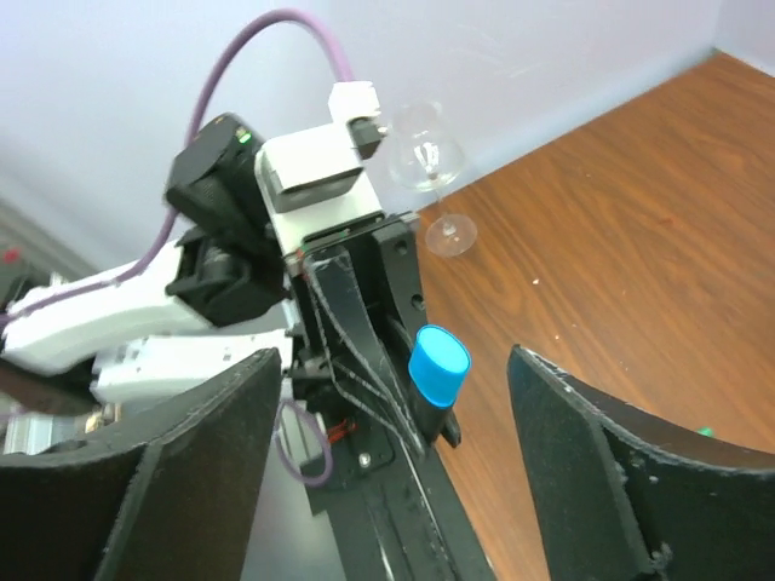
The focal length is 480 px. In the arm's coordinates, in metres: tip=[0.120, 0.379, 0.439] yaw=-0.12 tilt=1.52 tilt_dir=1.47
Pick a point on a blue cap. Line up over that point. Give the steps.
Blue cap: at (440, 362)
Spot straight below the gripper: (518, 556)
Offset right in the image ≈ 0.007 m, ignoring height (the point only appears left of the landing spot because of the viewpoint)
Offset up in the image ≈ 0.019 m
Image right, in the arm's axes = (cos(yaw), sin(yaw)) = (cos(-0.12), sin(-0.12)) = (0.993, -0.120)
Image up, in the arm's axes = (-sin(yaw), cos(yaw)) = (0.120, 0.993)
Move = offset right × image right + offset up × image up = 0.007 × (0.993, -0.120) + 0.019 × (0.120, 0.993) = (0.009, 0.018) m
Target = tip + move = (0.120, 0.379) + (0.009, 0.018) = (0.129, 0.397) m
Distance to move = √(0.009² + 0.018²) = 0.02012 m
Lined up to begin with (within 0.02 m)? 0.02012 ≥ 0.02, so no
